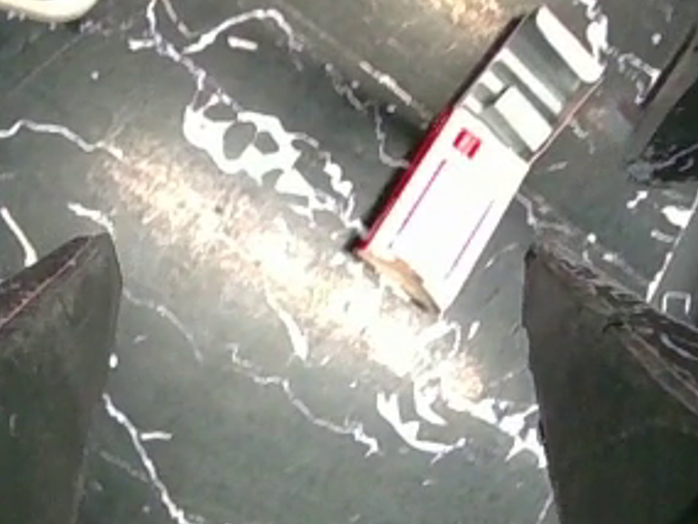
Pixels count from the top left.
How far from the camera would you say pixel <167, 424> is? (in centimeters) 33.8 centimeters
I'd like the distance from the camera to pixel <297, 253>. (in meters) 0.354 meters
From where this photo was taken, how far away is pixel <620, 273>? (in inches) 15.8 inches
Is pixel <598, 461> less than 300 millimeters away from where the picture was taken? yes
